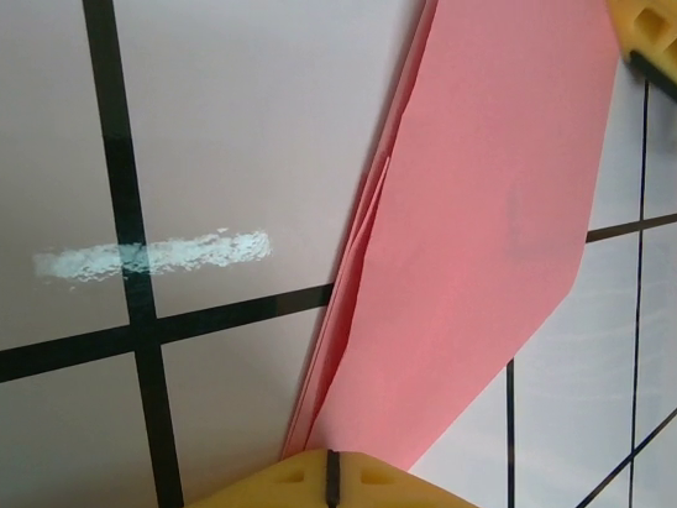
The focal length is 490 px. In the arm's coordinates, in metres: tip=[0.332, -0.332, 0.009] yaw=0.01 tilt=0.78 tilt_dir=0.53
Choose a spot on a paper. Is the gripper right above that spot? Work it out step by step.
Paper: pixel (476, 247)
Going straight down, the gripper lands at: (319, 470)
Gap right in the image ≈ 0.049 m
Gap up in the image ≈ 0.045 m
Image right, in the arm's axes = (cos(yaw), sin(yaw)) = (cos(0.01), sin(0.01)) = (1.000, 0.010)
Image up, in the arm's axes = (-sin(yaw), cos(yaw)) = (-0.010, 1.000)
Move = gap right × image right + gap up × image up = 0.049 × (1.000, 0.010) + 0.045 × (-0.010, 1.000) = (0.049, 0.045) m
Target = tip + move = (0.332, -0.332) + (0.049, 0.045) = (0.381, -0.287) m
Length of the move = √(0.049² + 0.045²) = 0.067 m
Lined up (within 0.02 m)? 0.067 ≥ 0.02, so no
